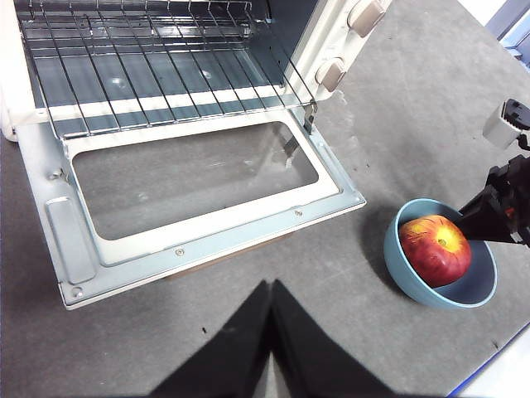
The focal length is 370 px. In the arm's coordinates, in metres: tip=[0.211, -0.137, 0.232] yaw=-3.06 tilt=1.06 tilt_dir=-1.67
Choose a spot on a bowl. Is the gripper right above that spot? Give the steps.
Bowl: pixel (394, 249)
Spot straight below the gripper: below the image
Offset right in the image ≈ 0.186 m
Offset up in the image ≈ 0.147 m
Image right, in the arm's axes = (cos(yaw), sin(yaw)) = (cos(-3.06), sin(-3.06)) = (-0.997, -0.082)
Image up, in the arm's axes = (-sin(yaw), cos(yaw)) = (0.082, -0.997)
Move = offset right · image right + offset up · image up = 0.186 · (-0.997, -0.082) + 0.147 · (0.082, -0.997) = (-0.173, -0.162) m
New position = tip + move = (0.211, -0.137) + (-0.173, -0.162) = (0.038, -0.299) m
Length of the move = √((-0.173)² + (-0.162)²) = 0.237 m
Lined up (within 0.02 m)? 0.237 ≥ 0.02, so no
